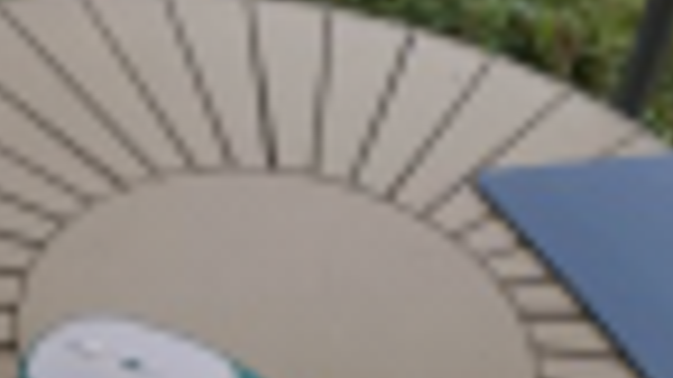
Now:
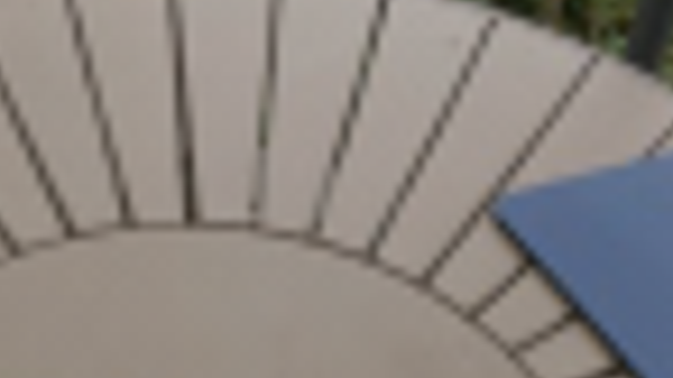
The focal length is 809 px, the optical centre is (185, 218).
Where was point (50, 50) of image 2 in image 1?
[165, 53]
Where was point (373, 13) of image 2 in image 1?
[401, 47]
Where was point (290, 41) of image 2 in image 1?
[338, 61]
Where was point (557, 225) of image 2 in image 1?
[521, 189]
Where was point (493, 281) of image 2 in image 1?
[473, 217]
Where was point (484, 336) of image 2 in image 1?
[464, 246]
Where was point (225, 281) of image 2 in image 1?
[296, 199]
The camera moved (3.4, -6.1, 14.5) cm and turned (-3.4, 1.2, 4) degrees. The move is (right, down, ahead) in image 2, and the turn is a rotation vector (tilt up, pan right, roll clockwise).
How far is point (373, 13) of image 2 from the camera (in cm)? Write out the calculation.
Same point in image 1: (401, 47)
Lens distortion: too large to triangulate
Estimated depth ≈ 46.9 cm
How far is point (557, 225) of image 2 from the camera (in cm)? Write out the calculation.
Same point in image 1: (521, 189)
Lens distortion: too large to triangulate
Estimated depth ≈ 31.1 cm
